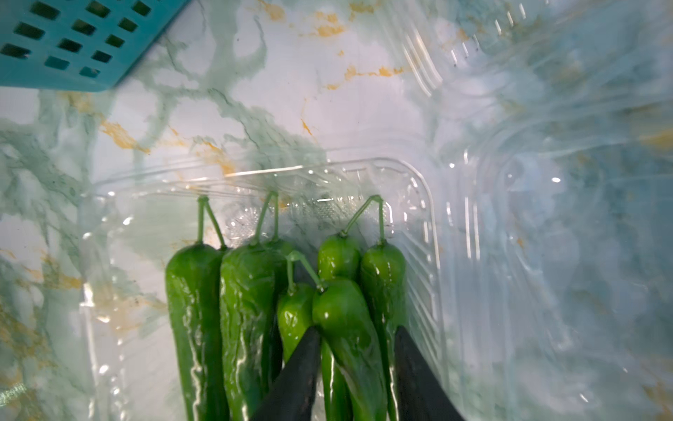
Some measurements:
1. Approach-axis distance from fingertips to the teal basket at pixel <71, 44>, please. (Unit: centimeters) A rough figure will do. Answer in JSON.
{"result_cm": 7}
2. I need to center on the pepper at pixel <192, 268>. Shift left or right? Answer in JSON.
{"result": "left"}
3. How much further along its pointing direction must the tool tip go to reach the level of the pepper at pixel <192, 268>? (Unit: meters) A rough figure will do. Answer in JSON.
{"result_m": 0.02}
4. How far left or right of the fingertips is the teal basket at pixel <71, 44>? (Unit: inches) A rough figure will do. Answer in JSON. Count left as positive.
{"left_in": 5}
